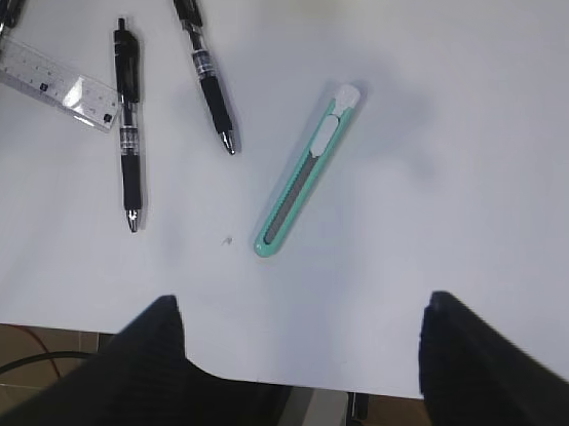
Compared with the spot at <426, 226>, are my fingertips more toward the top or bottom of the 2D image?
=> bottom
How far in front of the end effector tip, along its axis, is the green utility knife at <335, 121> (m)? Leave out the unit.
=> 0.218
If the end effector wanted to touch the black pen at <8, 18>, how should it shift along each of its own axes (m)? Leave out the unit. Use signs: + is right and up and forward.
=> -0.202, 0.043, 0.290
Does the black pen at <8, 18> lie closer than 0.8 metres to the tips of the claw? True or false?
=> true
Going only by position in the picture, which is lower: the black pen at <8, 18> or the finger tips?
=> the finger tips
